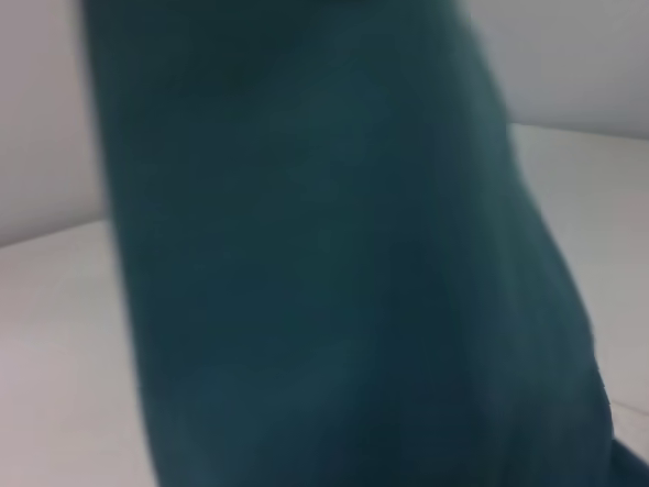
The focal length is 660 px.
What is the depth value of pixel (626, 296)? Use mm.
Maybe 484 mm.
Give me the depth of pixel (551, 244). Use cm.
That's 58.1 cm.
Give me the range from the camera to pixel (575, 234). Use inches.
23.7 in from the camera.
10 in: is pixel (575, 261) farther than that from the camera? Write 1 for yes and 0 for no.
1
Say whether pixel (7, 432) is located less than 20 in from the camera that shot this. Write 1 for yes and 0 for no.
1
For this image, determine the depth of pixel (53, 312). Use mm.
Its depth is about 505 mm.
